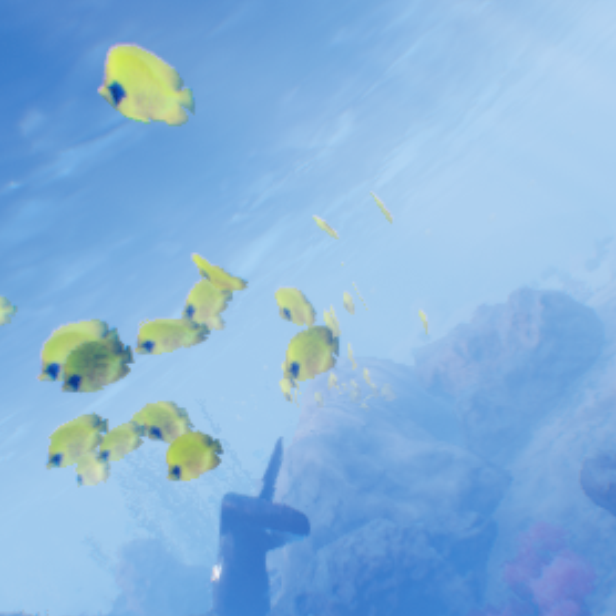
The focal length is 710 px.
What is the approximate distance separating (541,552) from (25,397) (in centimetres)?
2485

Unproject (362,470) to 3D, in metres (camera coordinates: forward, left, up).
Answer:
(19.40, -1.51, -4.65)

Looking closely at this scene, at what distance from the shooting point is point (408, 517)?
17.6m

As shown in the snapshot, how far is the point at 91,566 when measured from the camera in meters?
62.9

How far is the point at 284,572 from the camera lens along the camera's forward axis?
698 inches

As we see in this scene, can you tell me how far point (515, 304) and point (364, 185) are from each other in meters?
22.9

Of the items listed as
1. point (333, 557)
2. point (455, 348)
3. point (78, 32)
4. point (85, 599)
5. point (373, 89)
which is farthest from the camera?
point (85, 599)

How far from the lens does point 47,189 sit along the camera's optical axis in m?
18.0

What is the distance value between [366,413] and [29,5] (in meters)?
13.7

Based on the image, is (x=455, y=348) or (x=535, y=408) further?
(x=455, y=348)

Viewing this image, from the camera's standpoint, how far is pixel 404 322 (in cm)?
6360

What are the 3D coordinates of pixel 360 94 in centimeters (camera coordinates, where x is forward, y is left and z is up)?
(2829, -191, 770)

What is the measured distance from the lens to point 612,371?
17.9m

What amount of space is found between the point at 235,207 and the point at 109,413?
26.5 metres

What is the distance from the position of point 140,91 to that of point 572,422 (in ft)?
51.0

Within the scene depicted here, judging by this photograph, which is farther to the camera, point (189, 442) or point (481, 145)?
point (481, 145)

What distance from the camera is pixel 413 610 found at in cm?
1591

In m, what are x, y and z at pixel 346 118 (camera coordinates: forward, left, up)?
(29.72, -1.49, 7.19)

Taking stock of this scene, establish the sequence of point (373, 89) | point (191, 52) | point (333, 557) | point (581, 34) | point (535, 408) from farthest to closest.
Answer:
point (581, 34) > point (373, 89) > point (535, 408) > point (191, 52) > point (333, 557)

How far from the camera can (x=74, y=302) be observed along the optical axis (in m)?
26.0

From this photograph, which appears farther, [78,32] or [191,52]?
[191,52]

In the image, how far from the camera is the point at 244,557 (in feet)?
47.2

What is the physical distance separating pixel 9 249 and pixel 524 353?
1436cm
